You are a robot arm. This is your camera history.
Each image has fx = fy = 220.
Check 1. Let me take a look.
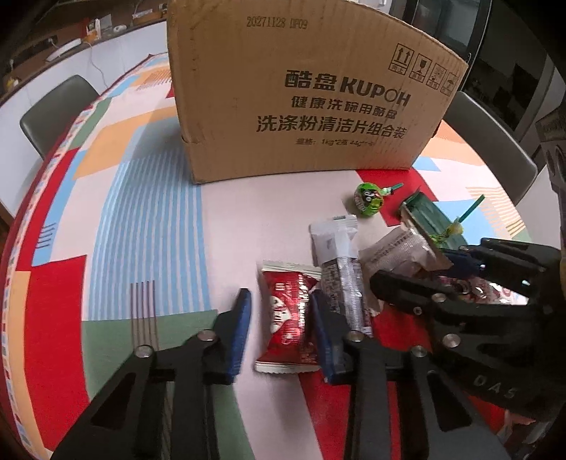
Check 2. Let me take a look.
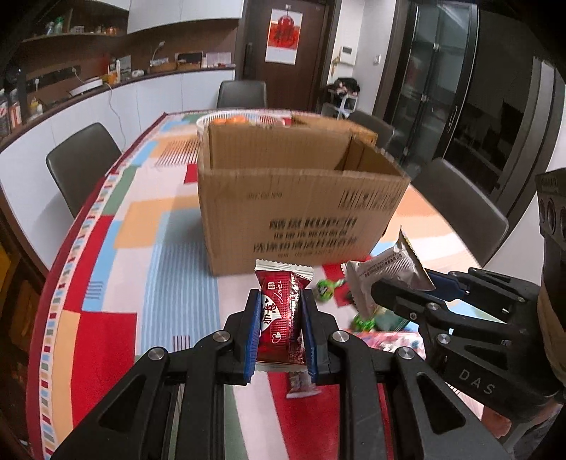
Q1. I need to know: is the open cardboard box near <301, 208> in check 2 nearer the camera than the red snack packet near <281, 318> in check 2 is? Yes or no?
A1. no

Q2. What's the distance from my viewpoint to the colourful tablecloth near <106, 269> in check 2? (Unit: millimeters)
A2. Maybe 246 mm.

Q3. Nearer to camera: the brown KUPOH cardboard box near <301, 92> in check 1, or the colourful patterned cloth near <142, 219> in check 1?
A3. The brown KUPOH cardboard box.

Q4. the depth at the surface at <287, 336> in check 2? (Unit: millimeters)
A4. The camera is 105 mm from the surface at <287, 336> in check 2.

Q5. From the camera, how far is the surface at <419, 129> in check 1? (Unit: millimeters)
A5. About 154 mm from the camera.

